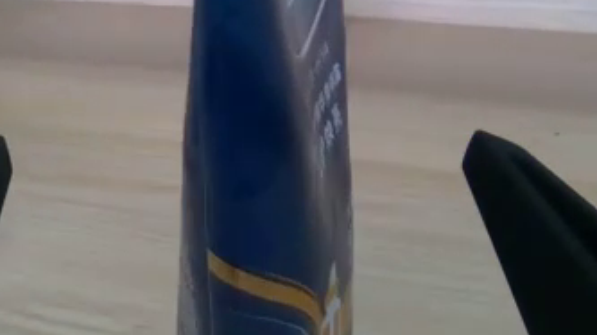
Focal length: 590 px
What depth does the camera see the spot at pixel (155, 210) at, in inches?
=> The spot at pixel (155, 210) sits 12.1 inches from the camera.
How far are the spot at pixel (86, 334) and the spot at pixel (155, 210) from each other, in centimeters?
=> The real-world distance between the spot at pixel (86, 334) and the spot at pixel (155, 210) is approximately 8.4 centimeters.
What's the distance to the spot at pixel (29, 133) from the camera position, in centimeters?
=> From where the picture was taken, the spot at pixel (29, 133) is about 36.4 centimeters away.
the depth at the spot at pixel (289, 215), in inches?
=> From the lens, the spot at pixel (289, 215) is about 4.5 inches away.
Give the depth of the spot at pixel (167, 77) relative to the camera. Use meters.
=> The distance from the camera to the spot at pixel (167, 77) is 0.427 meters.
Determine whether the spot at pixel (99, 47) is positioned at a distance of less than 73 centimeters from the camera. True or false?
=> true
